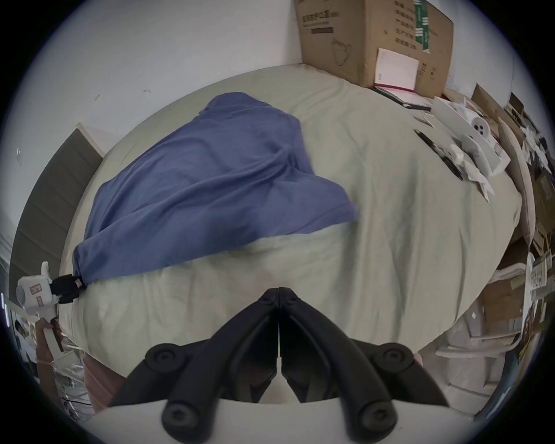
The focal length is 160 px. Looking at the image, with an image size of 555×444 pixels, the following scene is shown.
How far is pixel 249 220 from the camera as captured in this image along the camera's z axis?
0.569 ft

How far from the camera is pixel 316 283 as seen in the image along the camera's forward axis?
0.465 ft

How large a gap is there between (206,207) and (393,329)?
0.238m

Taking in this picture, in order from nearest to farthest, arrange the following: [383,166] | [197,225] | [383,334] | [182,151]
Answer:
[383,334], [197,225], [383,166], [182,151]

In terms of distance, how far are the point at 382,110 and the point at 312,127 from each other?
0.681ft

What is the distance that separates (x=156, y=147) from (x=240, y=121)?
0.233 m

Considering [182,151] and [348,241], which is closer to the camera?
[348,241]

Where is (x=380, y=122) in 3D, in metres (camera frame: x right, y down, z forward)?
(0.209, -0.202, 0.249)

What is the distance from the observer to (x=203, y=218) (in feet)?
0.572

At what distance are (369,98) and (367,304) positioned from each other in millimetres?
481

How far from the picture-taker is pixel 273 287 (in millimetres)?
146

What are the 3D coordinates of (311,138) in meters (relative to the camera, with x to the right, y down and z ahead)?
(0.055, -0.136, 0.241)

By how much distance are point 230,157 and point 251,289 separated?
7.67 inches

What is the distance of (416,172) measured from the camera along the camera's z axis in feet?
0.595

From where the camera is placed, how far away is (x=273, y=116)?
27.6cm

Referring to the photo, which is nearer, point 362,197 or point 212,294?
point 212,294

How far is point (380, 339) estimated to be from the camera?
10.5 centimetres

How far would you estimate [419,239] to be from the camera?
0.455 ft

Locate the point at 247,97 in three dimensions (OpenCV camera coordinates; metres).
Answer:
(-0.075, -0.314, 0.331)

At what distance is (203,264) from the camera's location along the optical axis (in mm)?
167

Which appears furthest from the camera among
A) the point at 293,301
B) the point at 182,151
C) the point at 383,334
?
the point at 182,151

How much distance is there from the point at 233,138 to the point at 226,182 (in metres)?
0.125

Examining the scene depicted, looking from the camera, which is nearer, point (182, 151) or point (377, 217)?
point (377, 217)
